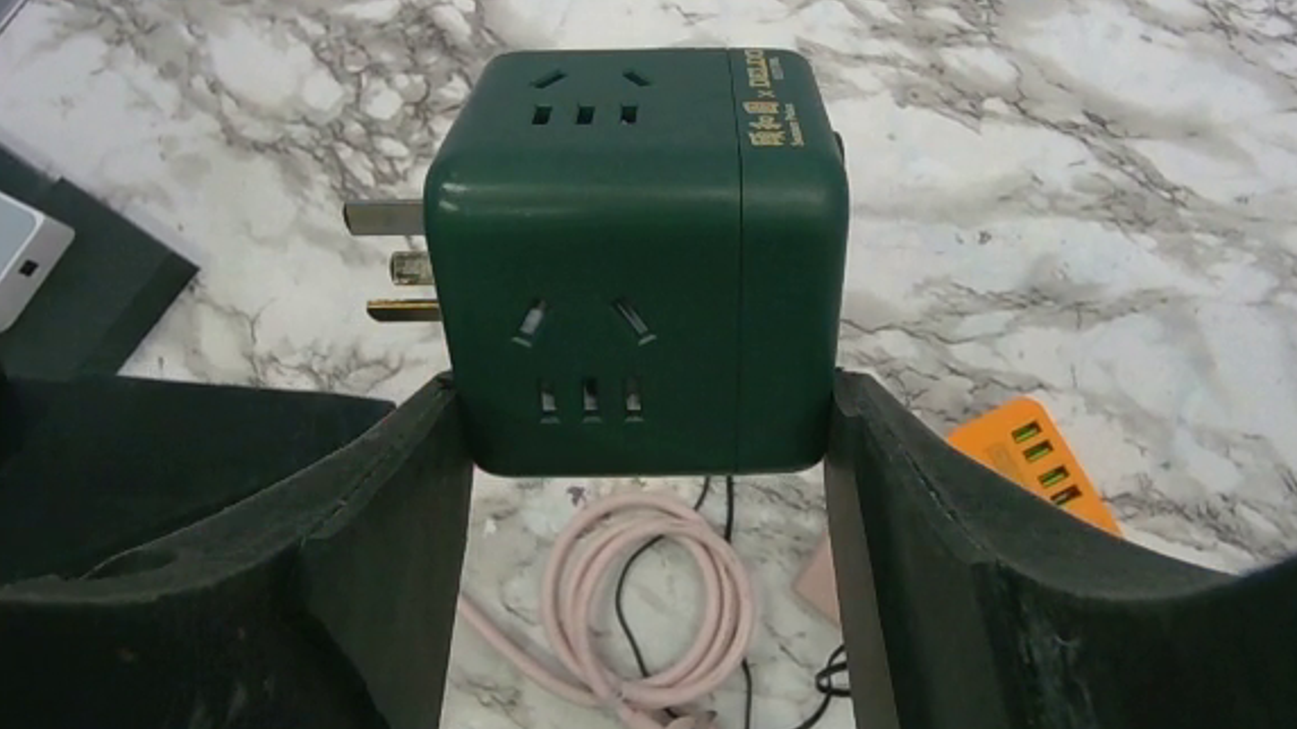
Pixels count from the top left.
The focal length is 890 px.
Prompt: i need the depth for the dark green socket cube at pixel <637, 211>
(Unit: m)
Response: 0.114

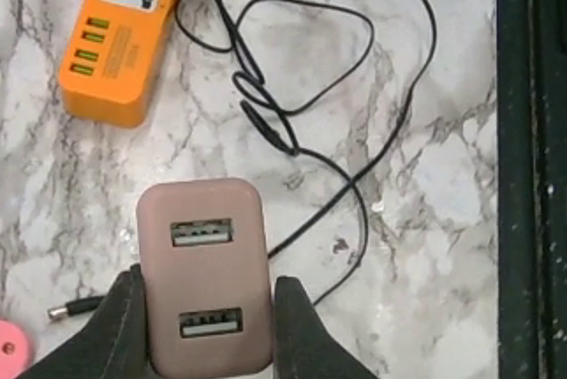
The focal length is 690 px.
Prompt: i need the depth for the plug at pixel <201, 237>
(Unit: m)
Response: 0.139

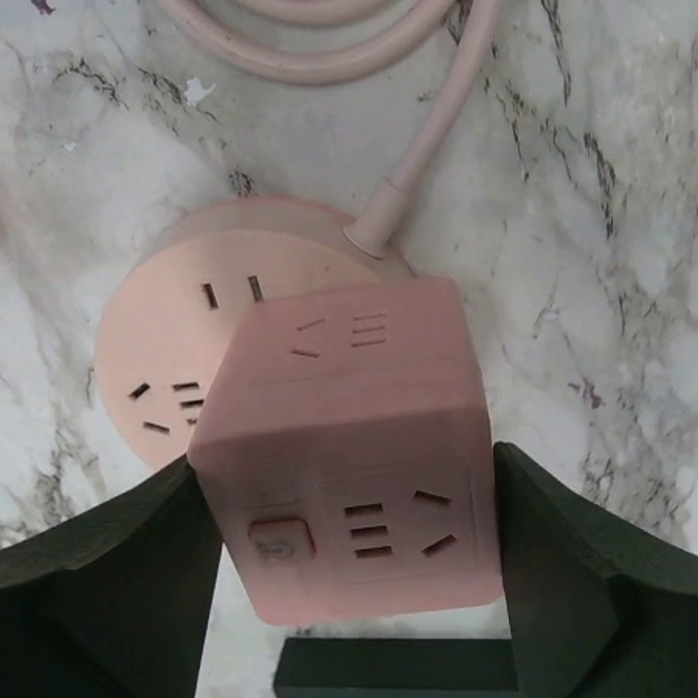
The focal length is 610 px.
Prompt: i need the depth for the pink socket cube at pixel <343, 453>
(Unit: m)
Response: 0.116

